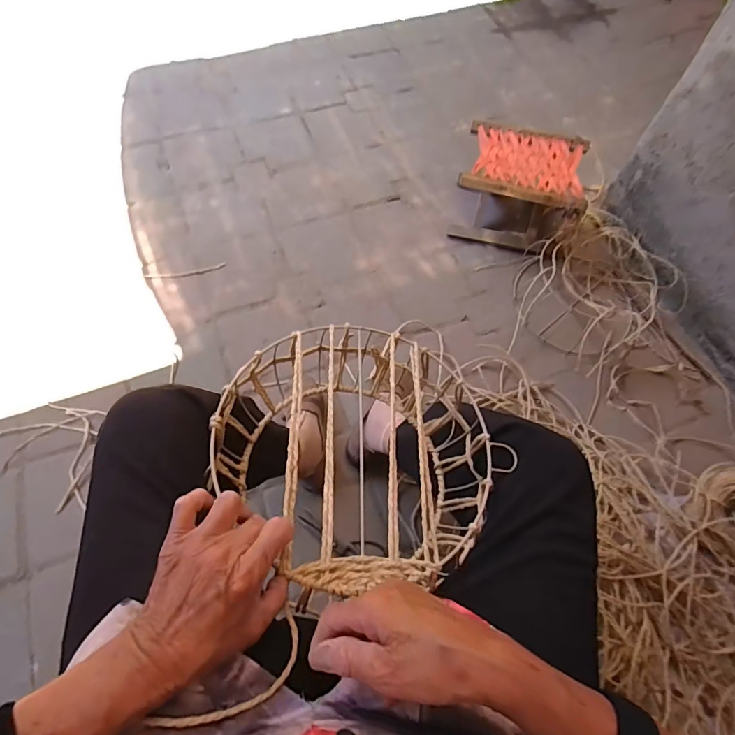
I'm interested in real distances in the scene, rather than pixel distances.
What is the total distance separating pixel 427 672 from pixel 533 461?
0.250 m

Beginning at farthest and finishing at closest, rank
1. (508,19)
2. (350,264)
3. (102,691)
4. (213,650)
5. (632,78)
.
(508,19) → (632,78) → (350,264) → (213,650) → (102,691)

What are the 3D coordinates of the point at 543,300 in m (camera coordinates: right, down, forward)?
(0.408, -0.156, 1.027)

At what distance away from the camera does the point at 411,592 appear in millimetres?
302

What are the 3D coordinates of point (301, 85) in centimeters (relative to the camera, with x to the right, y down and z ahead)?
(-21.3, -91.1, 143.6)

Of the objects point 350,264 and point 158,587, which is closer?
point 158,587

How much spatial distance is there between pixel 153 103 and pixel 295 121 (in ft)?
1.429

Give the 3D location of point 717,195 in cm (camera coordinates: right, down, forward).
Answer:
(74.0, -36.4, 93.9)

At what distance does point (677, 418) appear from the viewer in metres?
1.013

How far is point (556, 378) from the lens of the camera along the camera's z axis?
1.029 m

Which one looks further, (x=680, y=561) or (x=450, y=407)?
(x=680, y=561)

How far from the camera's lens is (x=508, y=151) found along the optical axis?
107.5 centimetres

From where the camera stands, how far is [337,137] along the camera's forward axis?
1342 millimetres

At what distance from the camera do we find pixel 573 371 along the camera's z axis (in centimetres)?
101.4

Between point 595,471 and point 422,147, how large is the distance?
1.037 m

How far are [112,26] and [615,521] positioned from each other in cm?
237.0

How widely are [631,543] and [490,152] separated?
2.948 feet

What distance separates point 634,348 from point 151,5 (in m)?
2.227

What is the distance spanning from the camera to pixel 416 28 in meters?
1.616

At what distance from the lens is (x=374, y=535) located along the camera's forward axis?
84.3cm

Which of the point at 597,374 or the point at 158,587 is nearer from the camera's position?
the point at 158,587

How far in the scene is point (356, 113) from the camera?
1402 millimetres

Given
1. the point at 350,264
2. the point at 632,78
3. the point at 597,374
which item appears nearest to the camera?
the point at 597,374
